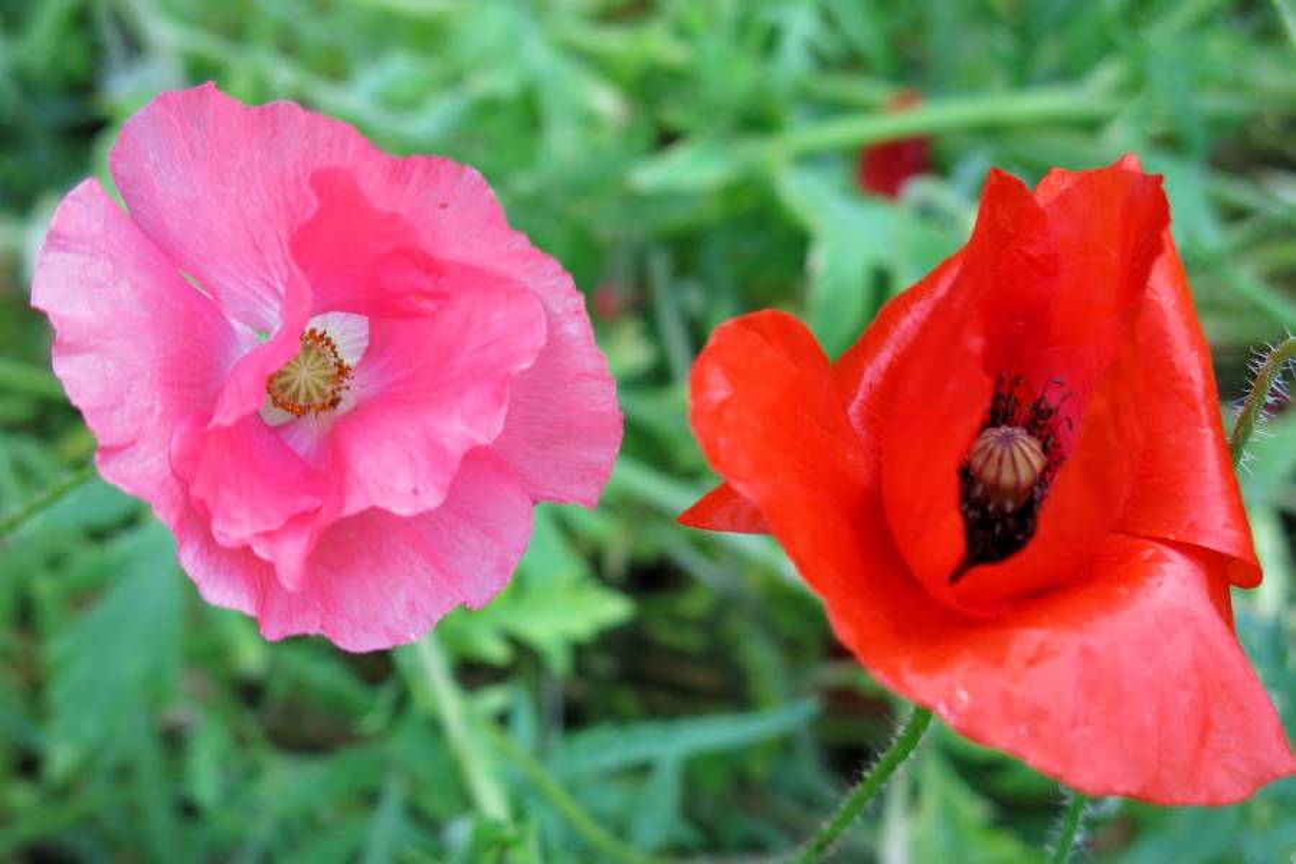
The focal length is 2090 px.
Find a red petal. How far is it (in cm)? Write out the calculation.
Location: (952, 383)
Edge pixels: (905, 560), (1013, 180)
Apparent span = sqrt((1013 - 905)**2 + (560 - 180)**2) = 395 px
True span ~ 4.3 cm
Distance from the camera = focal length * true span / apparent span = 2090 * 4.3 / 395 = 22.8 cm
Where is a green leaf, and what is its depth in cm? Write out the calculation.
Location: (671, 738)
Edge pixels: (550, 758), (818, 709)
Apparent span = sqrt((818 - 550)**2 + (758 - 709)**2) = 272 px
True span ~ 4.8 cm
Distance from the camera = focal length * true span / apparent span = 2090 * 4.8 / 272 = 36.9 cm
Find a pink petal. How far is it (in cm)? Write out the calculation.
Location: (568, 359)
Edge pixels: (424, 157), (605, 483)
Apparent span = sqrt((605 - 424)**2 + (483 - 157)**2) = 373 px
True span ~ 4.4 cm
Distance from the camera = focal length * true span / apparent span = 2090 * 4.4 / 373 = 24.7 cm
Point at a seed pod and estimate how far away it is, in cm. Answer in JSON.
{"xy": [1007, 465], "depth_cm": 24.2}
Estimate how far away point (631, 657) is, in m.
0.489
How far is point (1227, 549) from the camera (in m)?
0.235
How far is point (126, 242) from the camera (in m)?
0.241
